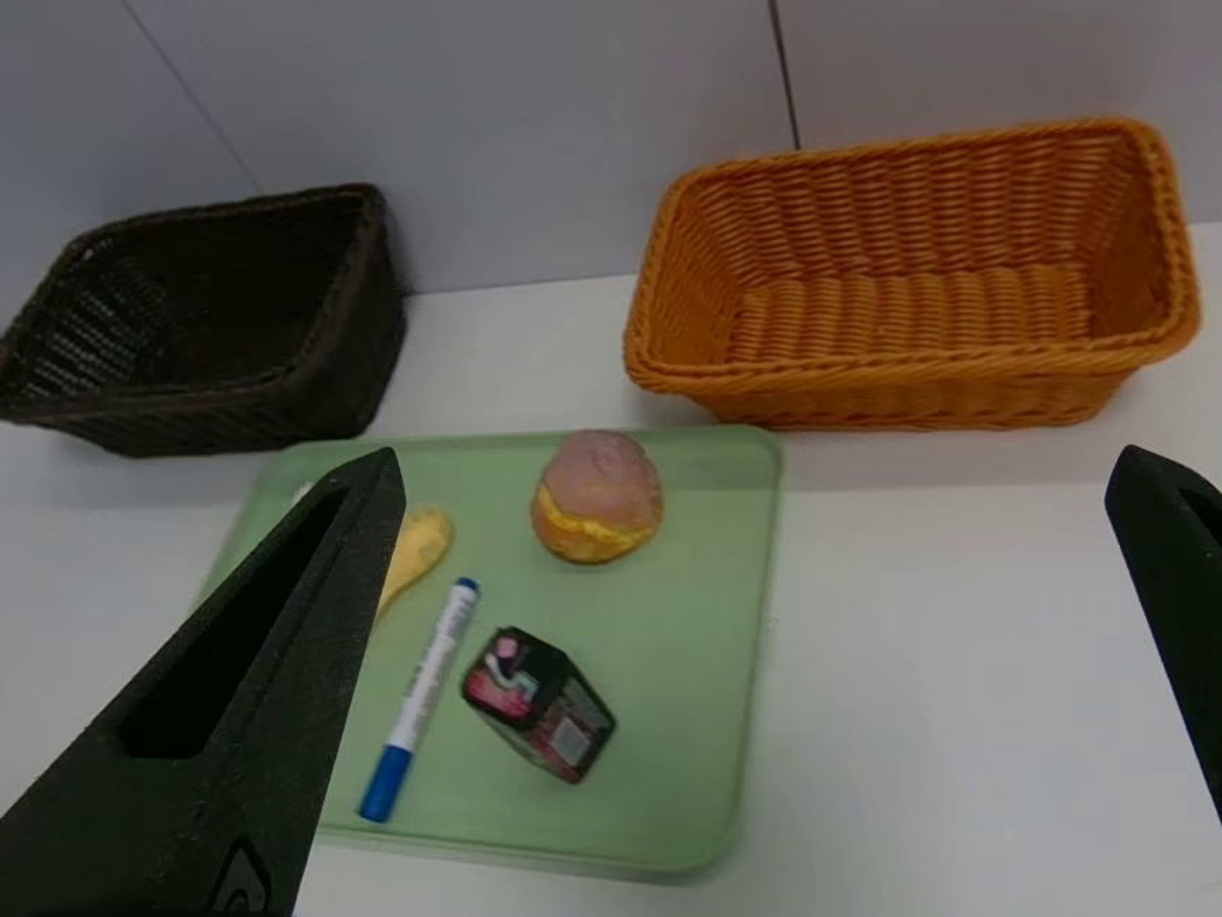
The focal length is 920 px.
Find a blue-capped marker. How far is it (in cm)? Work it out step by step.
Position in the image: (454, 619)
Edge pixels: (370, 821), (469, 579)
Span in pixels = sqrt((469 - 370)**2 + (821 - 579)**2) = 261 px
Physical span ~ 14.0 cm
Distance = focal length * physical span / span in pixels = 920 * 14.0 / 261 = 49.3 cm
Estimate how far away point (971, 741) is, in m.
0.42
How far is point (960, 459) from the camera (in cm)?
50.7
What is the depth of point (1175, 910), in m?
0.36
